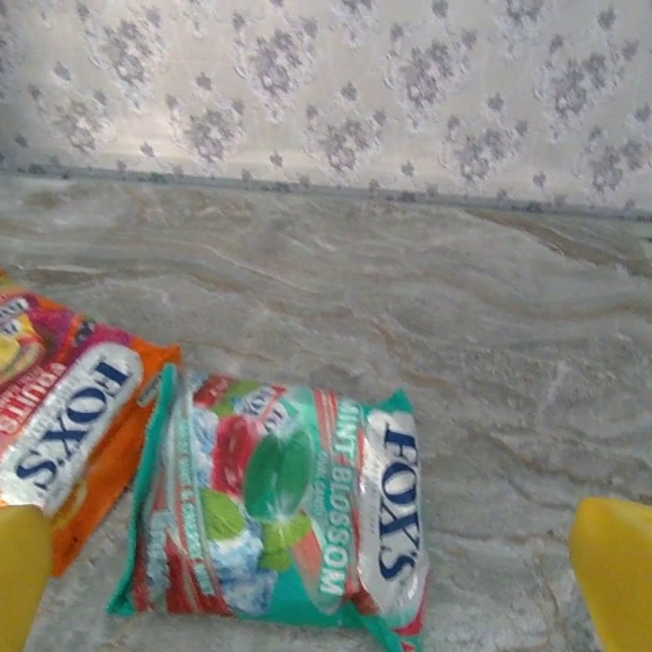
<question>Suppose the red-orange packet located at (15, 401) gets towed away from the teal packet located at (279, 505). Which side of the red-orange packet located at (15, 401) is at the front, right or left?</question>
<answer>left</answer>
<question>If this photo were printed on thin paper and viewed through the back against a light, would the teal packet located at (279, 505) appear to the left or right of the red-orange packet located at (15, 401)?</question>
<answer>left</answer>
